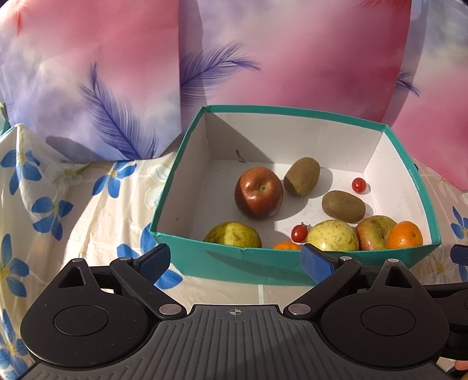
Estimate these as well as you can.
**Question:** width of the red apple near (259, 188)? No need to be exact.
**Answer:** Probably around 6 cm.

**Question:** Is it the teal box near (226, 140) or the red apple near (259, 188) that's farther from the camera?
**Answer:** That would be the teal box.

**Question:** Is the breadth of the kiwi near (301, 178) smaller than 7 cm?
**Answer:** yep

